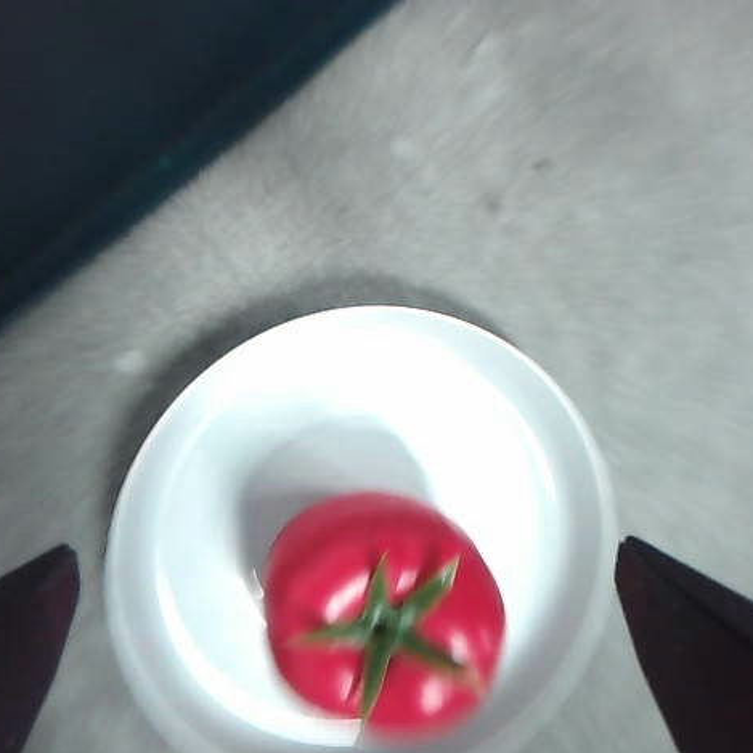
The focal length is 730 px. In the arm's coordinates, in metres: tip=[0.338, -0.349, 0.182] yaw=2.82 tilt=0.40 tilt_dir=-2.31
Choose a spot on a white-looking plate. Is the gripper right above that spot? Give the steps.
White-looking plate: at (530, 419)
Where the gripper would land: (286, 467)
Offset right in the image ≈ 0.093 m
Offset up in the image ≈ 0.017 m
Image right, in the arm's axes = (cos(yaw), sin(yaw)) = (cos(2.82), sin(2.82)) = (-0.949, 0.316)
Image up, in the arm's axes = (-sin(yaw), cos(yaw)) = (-0.316, -0.949)
Move = offset right × image right + offset up × image up = 0.093 × (-0.949, 0.316) + 0.017 × (-0.316, -0.949) = (-0.094, 0.013) m
Goal = tip + move = (0.338, -0.349) + (-0.094, 0.013) = (0.244, -0.336) m
Distance to move = √((-0.094)² + 0.013²) = 0.095 m
Lined up (within 0.02 m)? 0.095 ≥ 0.02, so no
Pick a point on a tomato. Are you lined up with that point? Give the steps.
Tomato: at (384, 612)
Where the gripper would land: (286, 467)
Offset right in the image ≈ 0.026 m
Offset up in the image ≈ -0.039 m
Image right, in the arm's axes = (cos(yaw), sin(yaw)) = (cos(2.82), sin(2.82)) = (-0.949, 0.316)
Image up, in the arm's axes = (-sin(yaw), cos(yaw)) = (-0.316, -0.949)
Move = offset right × image right + offset up × image up = 0.026 × (-0.949, 0.316) + (-0.039) × (-0.316, -0.949) = (-0.012, 0.045) m
Goal = tip + move = (0.338, -0.349) + (-0.012, 0.045) = (0.326, -0.304) m
Distance to move = √((-0.012)² + 0.045²) = 0.047 m
Lined up (within 0.02 m)? 0.047 ≥ 0.02, so no
